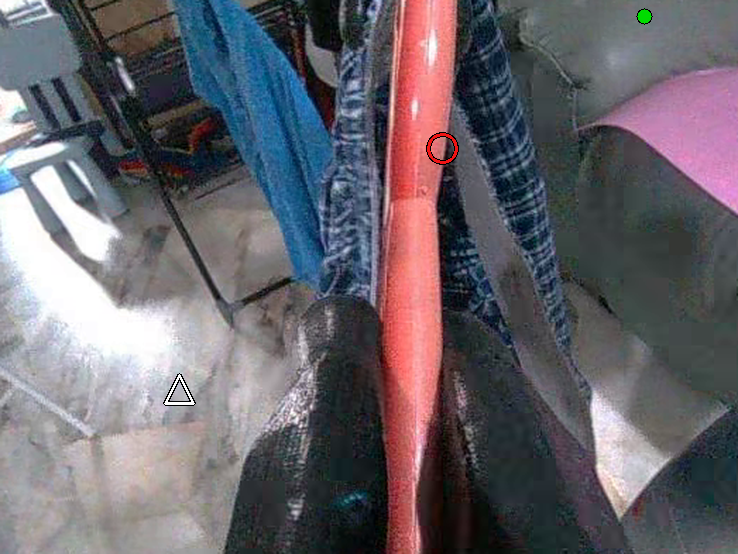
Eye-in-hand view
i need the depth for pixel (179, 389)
48.8 inches.
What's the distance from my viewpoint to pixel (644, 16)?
33.8 inches.
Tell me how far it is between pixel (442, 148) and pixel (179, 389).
49.2 inches.
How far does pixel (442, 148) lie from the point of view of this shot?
3.8 inches.
